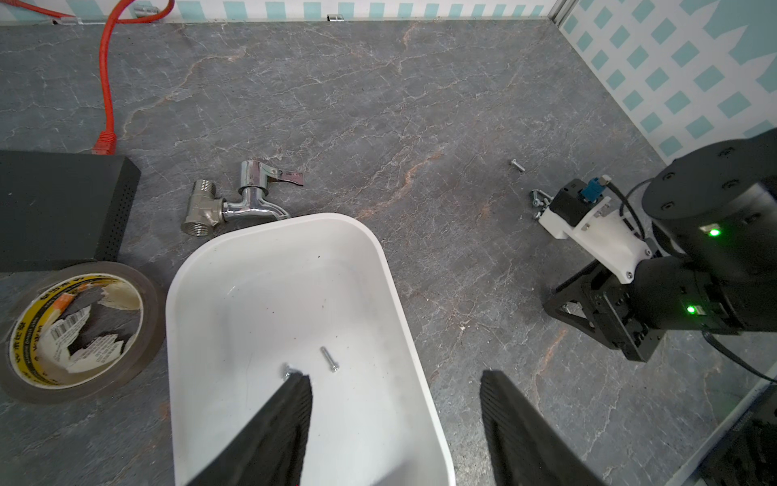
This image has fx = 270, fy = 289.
Q1. Should you shift left or right to be lined up with the black box at (x=85, y=220)?
Options: right | left
A1. left

Q2. Exercise: find the lateral displacement from the fingertips to the chrome tap.
Options: 177 mm left | 177 mm right
A2. 177 mm left

Q3. Right or left: which way to slide the gripper toward the screw at (x=333, y=365)?
Options: right | left
A3. left

Q4. In this picture, how far from the camera is the black box at (x=85, y=220)?
Options: 233 mm | 106 mm
A4. 233 mm

